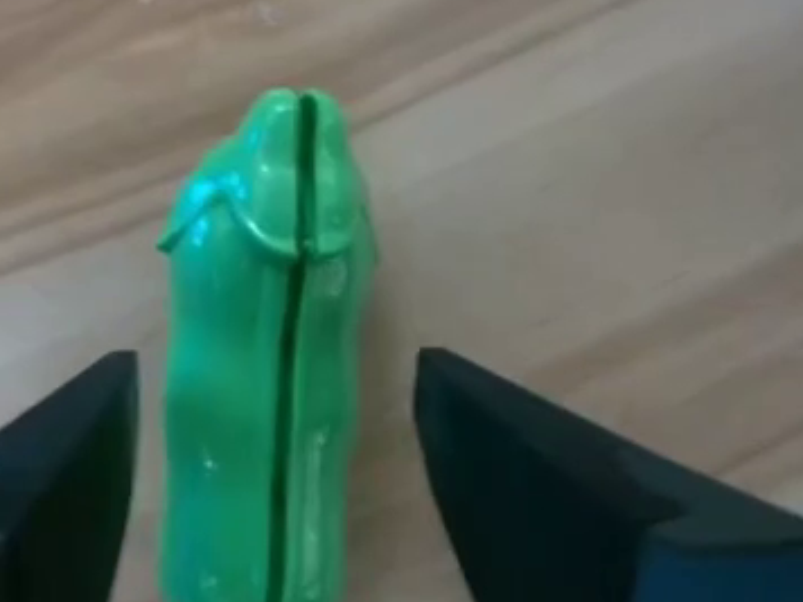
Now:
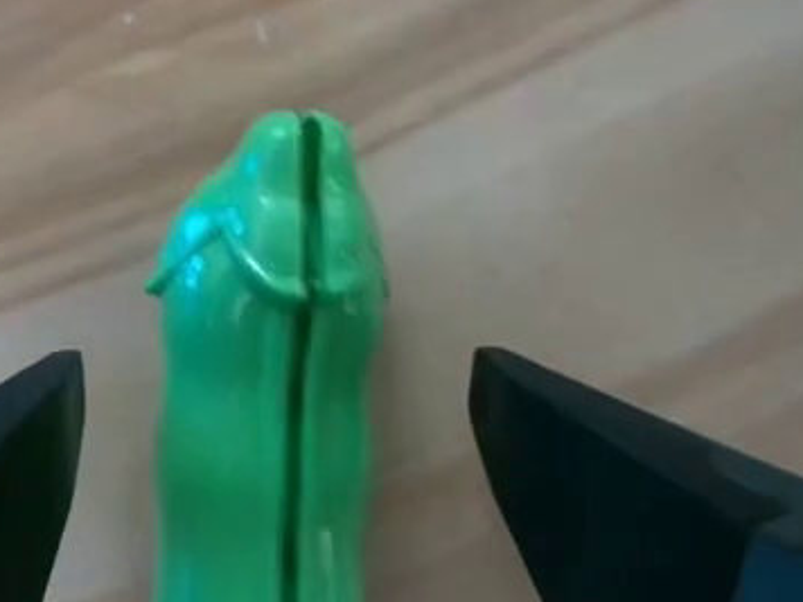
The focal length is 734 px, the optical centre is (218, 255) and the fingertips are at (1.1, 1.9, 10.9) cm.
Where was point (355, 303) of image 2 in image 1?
[344, 262]
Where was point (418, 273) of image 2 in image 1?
[410, 235]
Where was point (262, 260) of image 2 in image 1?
[261, 223]
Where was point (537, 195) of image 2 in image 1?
[525, 167]
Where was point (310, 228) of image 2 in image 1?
[304, 194]
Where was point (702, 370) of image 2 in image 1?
[662, 334]
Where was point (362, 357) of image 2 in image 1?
[347, 310]
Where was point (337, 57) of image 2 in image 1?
[338, 37]
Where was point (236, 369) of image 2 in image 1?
[236, 318]
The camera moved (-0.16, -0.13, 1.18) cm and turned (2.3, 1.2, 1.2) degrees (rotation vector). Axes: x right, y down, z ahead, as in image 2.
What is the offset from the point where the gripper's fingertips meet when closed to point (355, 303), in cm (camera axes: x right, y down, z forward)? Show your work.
Match in image 1: (344, 262)
Lens distortion: small
Without the rotation = (344, 262) rotated by (-2.3, -1.2, -1.2) degrees = (329, 289)
Shift in x = 329 − 355 = -26 px
Pixels from centre = 329 − 218 = 111 px
Depth = (focal length × move right − pixels from centre × move ahead) ÷ shift = (734 × (-0.16) − 111 × 1.18) ÷ (-26) = (-117.44 − 130.98) ÷ (-26) = -248.42 ÷ (-26) = 9.6 cm
Right of the camera = (x − centre x) × depth ÷ focal length = (355 − 218) × 9.6 ÷ 734 = 1.8 cm
Down from the camera = (y − centre y) × depth ÷ focal length = (303 − 255) × 9.6 ÷ 734 = 0.6 cm
From the fingertips = (right, down, depth) − fingertips = (1.8, 0.6, 9.6) − (1.1, 1.9, 10.9) = (0.7, -1.3, -1.3) cm
Between the fingers? maybe
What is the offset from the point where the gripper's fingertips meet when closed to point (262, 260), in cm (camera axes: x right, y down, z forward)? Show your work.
Match in image 1: (261, 223)
Lens distortion: small
Without the rotation = (261, 223) rotated by (-2.3, -1.2, -1.2) degrees = (245, 252)
Shift in x = 245 − 262 = -17 px
Pixels from centre = 245 − 218 = 27 px
Depth = (focal length × move right − pixels from centre × move ahead) ÷ shift = (734 × (-0.16) − 27 × 1.18) ÷ (-17) = (-117.44 − 31.86) ÷ (-17) = -149.3 ÷ (-17) = 8.8 cm
Right of the camera = (x − centre x) × depth ÷ focal length = (262 − 218) × 8.8 ÷ 734 = 0.5 cm
Down from the camera = (y − centre y) × depth ÷ focal length = (260 − 255) × 8.8 ÷ 734 = 0.1 cm
From the fingertips = (right, down, depth) − fingertips = (0.5, 0.1, 8.8) − (1.1, 1.9, 10.9) = (-0.6, -1.8, -2.1) cm
Between the fingers? no
